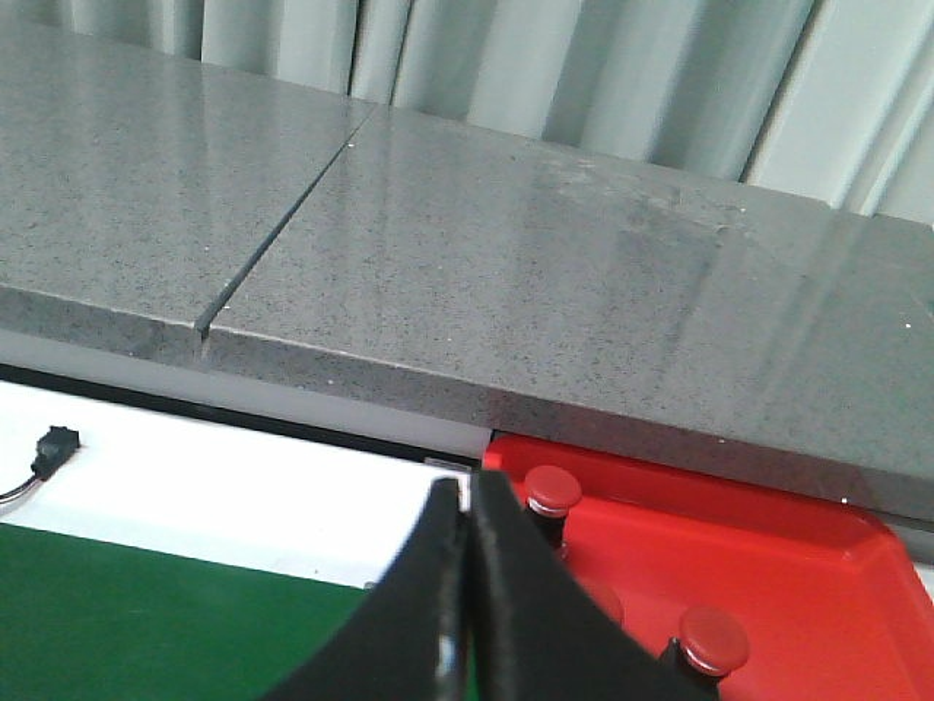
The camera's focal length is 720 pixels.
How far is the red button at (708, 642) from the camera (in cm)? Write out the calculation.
Real size ≈ 3.5 cm
Endpoints: (689, 662), (733, 619)
Apparent size = sqrt((733 - 689)^2 + (662 - 619)^2) = 62 px
Distance = focal length * real size / apparent size = 720 * 3.5 / 62 = 40.6 cm
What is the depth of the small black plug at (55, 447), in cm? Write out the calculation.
Real size ≈ 3.7 cm
Endpoints: (35, 473), (70, 430)
Apparent size = sqrt((70 - 35)^2 + (473 - 430)^2) = 55 px
Distance = focal length * real size / apparent size = 720 * 3.7 / 55 = 48.4 cm
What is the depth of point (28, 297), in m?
0.508
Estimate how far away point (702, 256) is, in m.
0.818
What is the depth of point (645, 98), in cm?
106.2
